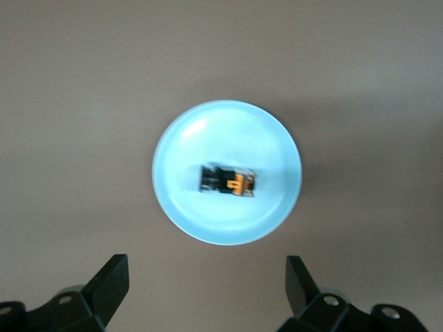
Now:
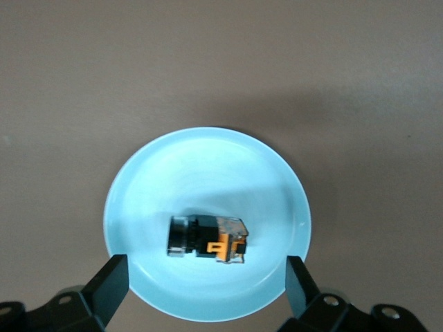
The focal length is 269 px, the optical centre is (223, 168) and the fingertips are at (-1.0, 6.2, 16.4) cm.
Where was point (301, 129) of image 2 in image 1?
[296, 104]
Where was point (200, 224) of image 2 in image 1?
[222, 169]
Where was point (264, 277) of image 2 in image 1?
[268, 211]
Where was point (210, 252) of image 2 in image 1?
[229, 188]
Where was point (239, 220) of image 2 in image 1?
[250, 169]
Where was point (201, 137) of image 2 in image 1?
[224, 108]
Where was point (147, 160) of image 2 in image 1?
[184, 125]
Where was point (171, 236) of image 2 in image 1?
[202, 175]
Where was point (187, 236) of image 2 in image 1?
[212, 176]
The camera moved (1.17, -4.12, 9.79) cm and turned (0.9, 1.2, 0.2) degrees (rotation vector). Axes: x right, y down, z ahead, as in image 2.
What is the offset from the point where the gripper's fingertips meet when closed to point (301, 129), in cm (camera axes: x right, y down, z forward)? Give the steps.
Match in image 1: (296, 104)
Lens distortion: small, but the parallax is too slight for a reliable depth
Depth ~ 24.2 cm
Right of the camera = (x - centre x) * depth / focal length = (301 - 223) * 24.2 / 269 = 7.0 cm
Down from the camera = (y - centre y) * depth / focal length = (129 - 168) * 24.2 / 269 = -3.5 cm
Offset = (right, down, depth) - fingertips = (7.0, -3.5, 24.2) - (-1.0, 6.2, 16.4) = (8.0, -9.7, 7.8) cm
Is that point where the fingertips would close? no
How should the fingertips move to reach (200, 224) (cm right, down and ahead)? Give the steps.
Match in image 1: (222, 169)
Lens distortion: small
With the camera's turn undone = (222, 169) rotated by (-0.9, -1.2, -0.2) degrees = (216, 173)
Parallax in y = 173 - 224 = -51 px
Pixels from centre = 173 - 168 = 5 px
Depth = (focal length * move down - pixels from centre * move ahead) / parallax = (269 * (-4.12) - 5 * 9.79) / (-51) = (-1108.28 - 48.95) / (-51) = -1157.23 / (-51) = 22.7 cm
Right of the camera = (x - centre x) * depth / focal length = (200 - 223) * 22.7 / 269 = -1.9 cm
Down from the camera = (y - centre y) * depth / focal length = (224 - 168) * 22.7 / 269 = 4.7 cm
Offset = (right, down, depth) - fingertips = (-1.9, 4.7, 22.7) - (-1.0, 6.2, 16.4) = (-0.9, -1.5, 6.3) cm
Is that point where the fingertips would close? no
